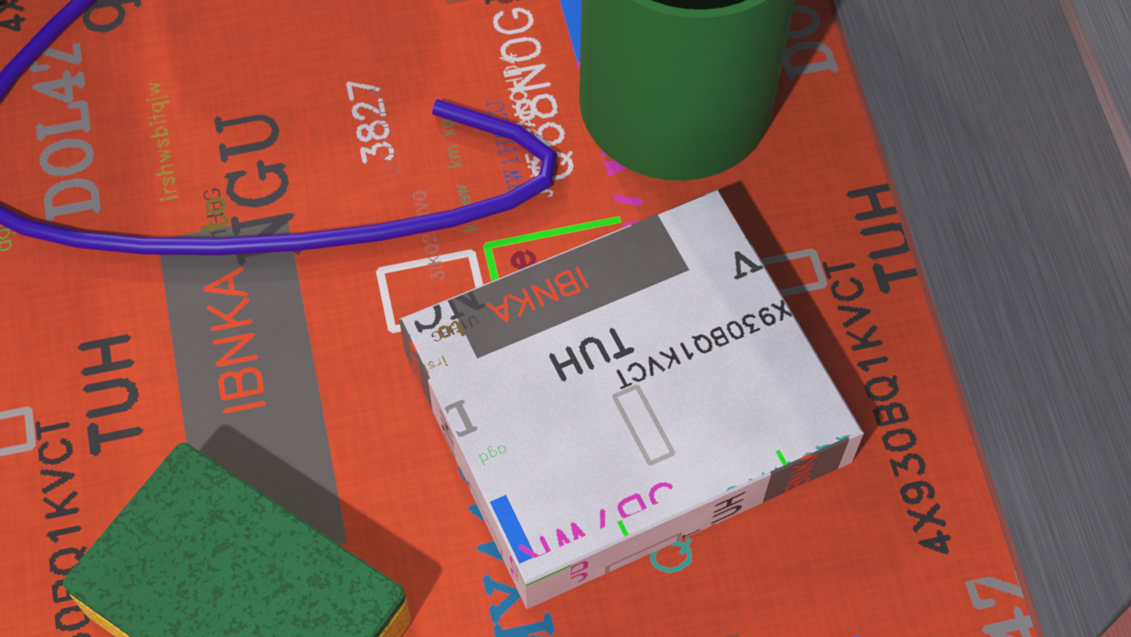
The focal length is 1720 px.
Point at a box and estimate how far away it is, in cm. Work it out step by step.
Position in the image: (627, 395)
Edge pixels: (459, 465), (793, 315)
Apparent size = √((793 − 459)² + (465 − 315)²) = 366 px
Real size ≈ 11.6 cm
Distance = focal length × real size ÷ apparent size = 1720 × 11.6 ÷ 366 = 54.5 cm
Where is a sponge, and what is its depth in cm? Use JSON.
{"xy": [226, 566], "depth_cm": 50.5}
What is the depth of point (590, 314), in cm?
54.8
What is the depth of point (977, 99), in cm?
60.9
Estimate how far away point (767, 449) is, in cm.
52.7
